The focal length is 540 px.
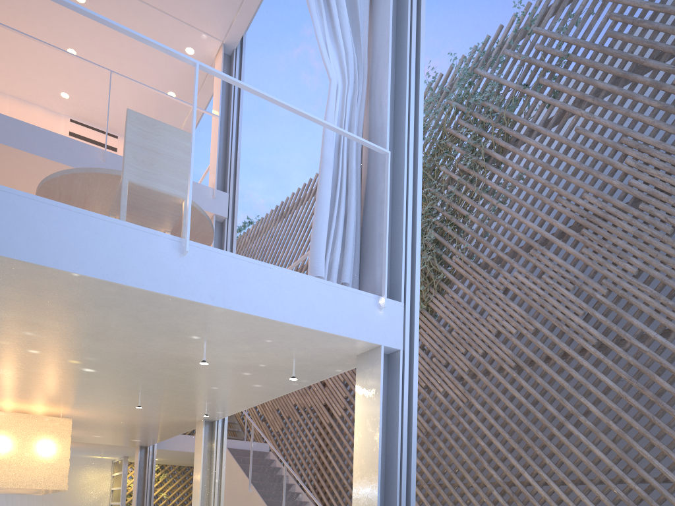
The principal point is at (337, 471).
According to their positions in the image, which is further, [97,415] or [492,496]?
[492,496]

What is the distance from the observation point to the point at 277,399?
18.9ft

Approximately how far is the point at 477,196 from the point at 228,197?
1763mm

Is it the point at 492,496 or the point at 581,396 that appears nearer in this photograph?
the point at 581,396

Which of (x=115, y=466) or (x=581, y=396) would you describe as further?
(x=115, y=466)

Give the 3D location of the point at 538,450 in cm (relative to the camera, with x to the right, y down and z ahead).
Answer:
(122, -13, 330)

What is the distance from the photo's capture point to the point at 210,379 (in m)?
2.35

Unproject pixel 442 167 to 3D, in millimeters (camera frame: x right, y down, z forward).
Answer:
(796, -2302, 4105)

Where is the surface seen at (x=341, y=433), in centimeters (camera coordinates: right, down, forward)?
(4, -34, 487)

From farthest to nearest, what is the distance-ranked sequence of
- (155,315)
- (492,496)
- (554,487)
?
(492,496) > (554,487) > (155,315)

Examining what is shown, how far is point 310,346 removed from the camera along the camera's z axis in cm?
184

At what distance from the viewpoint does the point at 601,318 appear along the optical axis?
120 inches

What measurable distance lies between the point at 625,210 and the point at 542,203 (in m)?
0.62

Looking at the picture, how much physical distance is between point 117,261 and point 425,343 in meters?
3.03

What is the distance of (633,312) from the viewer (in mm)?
4173

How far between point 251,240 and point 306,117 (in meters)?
5.39

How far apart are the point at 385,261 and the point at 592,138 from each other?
2297 mm

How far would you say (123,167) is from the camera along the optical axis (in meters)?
1.53

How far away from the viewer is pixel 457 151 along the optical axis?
3.93 meters

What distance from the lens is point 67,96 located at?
4077mm

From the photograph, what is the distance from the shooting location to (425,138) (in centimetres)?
445

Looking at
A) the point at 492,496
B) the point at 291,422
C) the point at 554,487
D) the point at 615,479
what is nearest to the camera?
the point at 615,479

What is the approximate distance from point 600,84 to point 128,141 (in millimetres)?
2974
